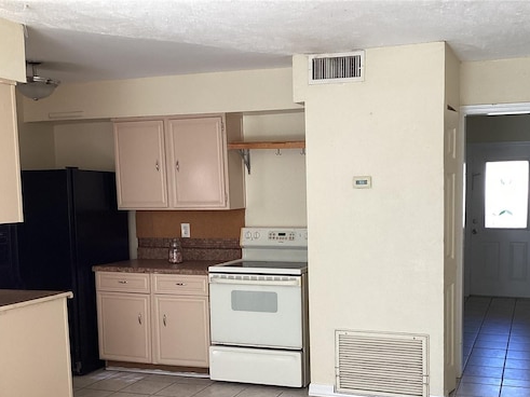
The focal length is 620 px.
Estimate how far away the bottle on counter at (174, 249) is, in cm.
510.5
